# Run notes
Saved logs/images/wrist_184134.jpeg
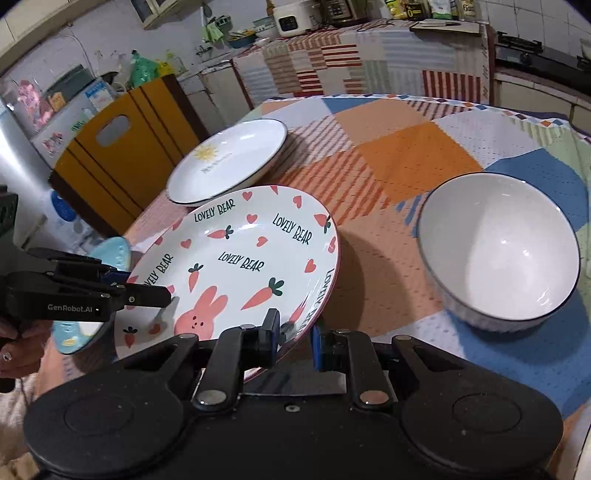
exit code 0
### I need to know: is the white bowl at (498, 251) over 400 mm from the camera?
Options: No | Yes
No

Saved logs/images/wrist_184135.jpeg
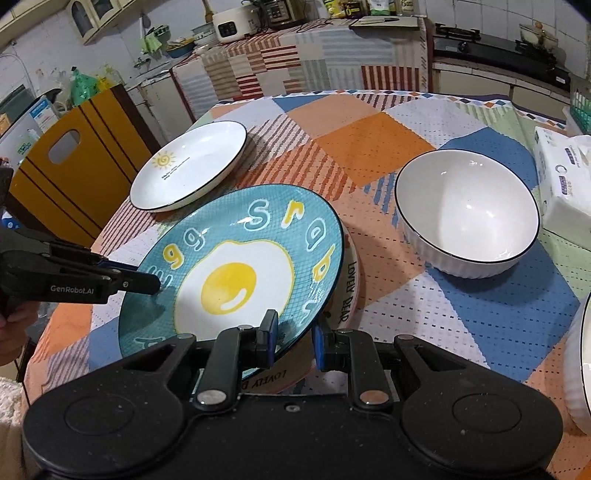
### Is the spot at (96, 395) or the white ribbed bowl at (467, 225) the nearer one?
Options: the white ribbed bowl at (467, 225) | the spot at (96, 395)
the spot at (96, 395)

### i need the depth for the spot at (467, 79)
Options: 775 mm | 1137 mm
775 mm

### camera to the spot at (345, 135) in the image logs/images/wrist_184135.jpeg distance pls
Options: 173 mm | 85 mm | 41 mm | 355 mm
355 mm

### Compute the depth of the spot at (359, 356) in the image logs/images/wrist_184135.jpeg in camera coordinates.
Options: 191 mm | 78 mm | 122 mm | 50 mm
78 mm

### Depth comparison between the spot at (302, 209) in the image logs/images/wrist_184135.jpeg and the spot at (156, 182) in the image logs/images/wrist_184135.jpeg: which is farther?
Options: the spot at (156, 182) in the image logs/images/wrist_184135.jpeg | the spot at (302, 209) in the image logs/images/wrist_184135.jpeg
the spot at (156, 182) in the image logs/images/wrist_184135.jpeg

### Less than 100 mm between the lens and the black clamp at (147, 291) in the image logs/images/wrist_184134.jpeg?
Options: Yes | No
No

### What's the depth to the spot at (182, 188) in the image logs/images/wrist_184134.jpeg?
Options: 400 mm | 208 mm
400 mm

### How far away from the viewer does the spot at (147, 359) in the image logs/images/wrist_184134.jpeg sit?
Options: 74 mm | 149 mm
74 mm

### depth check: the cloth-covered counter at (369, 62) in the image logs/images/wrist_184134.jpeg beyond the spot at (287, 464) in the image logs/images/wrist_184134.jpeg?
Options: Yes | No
Yes

